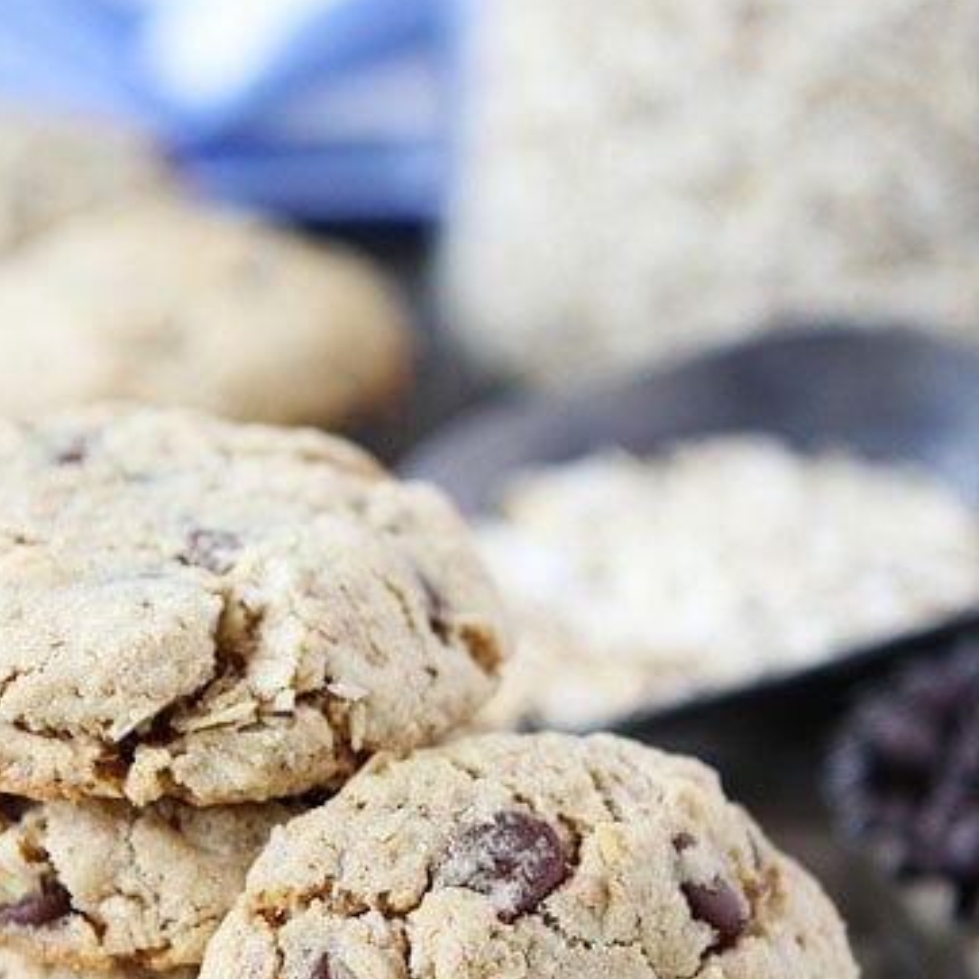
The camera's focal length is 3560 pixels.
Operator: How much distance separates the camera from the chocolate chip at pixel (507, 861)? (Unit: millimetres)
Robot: Roughly 355 millimetres from the viewpoint.
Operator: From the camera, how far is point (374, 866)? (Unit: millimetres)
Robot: 353 millimetres or so.
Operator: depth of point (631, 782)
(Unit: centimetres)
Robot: Point (631, 782) sits about 36.9 centimetres away.
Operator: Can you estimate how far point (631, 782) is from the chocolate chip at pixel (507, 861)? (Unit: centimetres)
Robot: Estimated: 2.1 centimetres.
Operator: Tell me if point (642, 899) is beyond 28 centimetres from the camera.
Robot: yes
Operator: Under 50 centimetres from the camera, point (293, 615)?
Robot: yes
